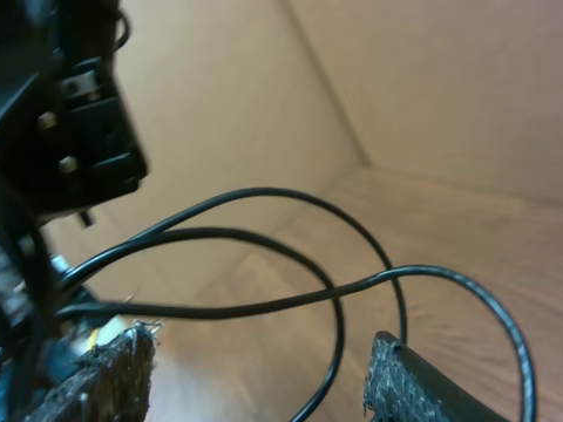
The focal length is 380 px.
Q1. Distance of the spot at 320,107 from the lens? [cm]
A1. 95.1cm

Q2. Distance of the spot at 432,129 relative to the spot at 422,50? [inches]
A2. 6.3in

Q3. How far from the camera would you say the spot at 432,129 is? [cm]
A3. 71.2cm

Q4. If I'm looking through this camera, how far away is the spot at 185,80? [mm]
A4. 821mm

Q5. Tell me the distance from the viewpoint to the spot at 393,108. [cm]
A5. 76.5cm

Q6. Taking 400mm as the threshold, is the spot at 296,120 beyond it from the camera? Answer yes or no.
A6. yes

